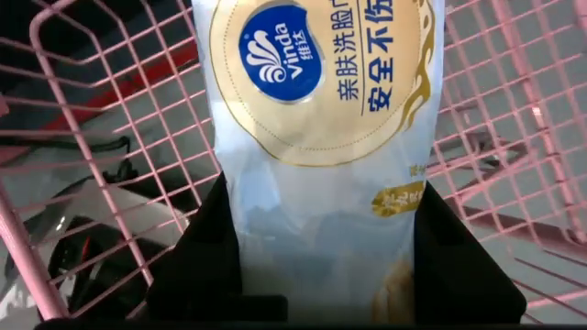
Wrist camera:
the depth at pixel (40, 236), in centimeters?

About 73 cm

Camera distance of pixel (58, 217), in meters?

About 0.72 m

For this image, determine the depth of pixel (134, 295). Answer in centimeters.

About 74 cm

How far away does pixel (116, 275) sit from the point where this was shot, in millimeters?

About 743 mm

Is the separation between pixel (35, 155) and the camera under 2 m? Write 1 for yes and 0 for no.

1

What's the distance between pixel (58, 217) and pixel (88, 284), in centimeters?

About 18 cm

